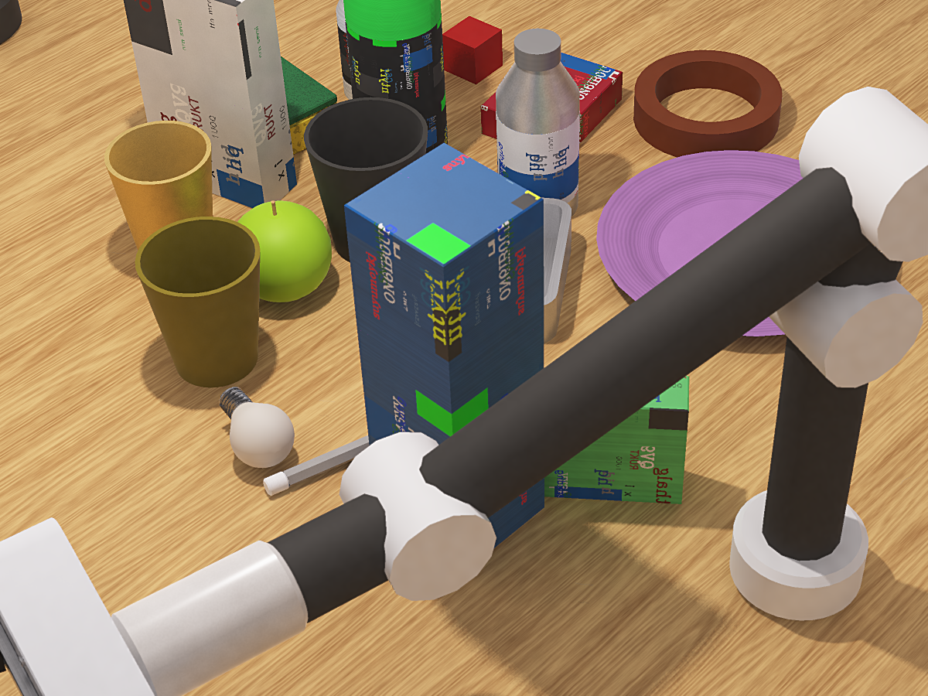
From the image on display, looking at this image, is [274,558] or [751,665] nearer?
[274,558]

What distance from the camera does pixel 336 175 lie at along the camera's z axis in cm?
106.8

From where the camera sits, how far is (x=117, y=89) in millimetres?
1291

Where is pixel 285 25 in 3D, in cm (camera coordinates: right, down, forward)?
(-14.1, -25.6, 134.8)

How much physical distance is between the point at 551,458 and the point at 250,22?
1.433ft

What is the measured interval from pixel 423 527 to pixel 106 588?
25.5 cm

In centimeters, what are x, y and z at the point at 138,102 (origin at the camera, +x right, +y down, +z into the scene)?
(-24.5, -18.4, 127.7)

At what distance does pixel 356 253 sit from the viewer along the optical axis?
833mm

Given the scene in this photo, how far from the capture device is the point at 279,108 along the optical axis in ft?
3.75

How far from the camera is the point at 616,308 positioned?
109.0 centimetres

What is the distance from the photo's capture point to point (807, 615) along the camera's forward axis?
0.90m

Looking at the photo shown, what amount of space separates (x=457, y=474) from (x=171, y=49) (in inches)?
18.41

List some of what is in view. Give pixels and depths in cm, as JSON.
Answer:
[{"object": "bulb", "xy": [257, 429], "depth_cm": 97.4}]

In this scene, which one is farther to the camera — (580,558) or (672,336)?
(580,558)

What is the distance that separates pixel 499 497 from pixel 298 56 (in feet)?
2.06

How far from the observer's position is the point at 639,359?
29.79 inches

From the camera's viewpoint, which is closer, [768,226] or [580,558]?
[768,226]

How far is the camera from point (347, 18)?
43.97 inches
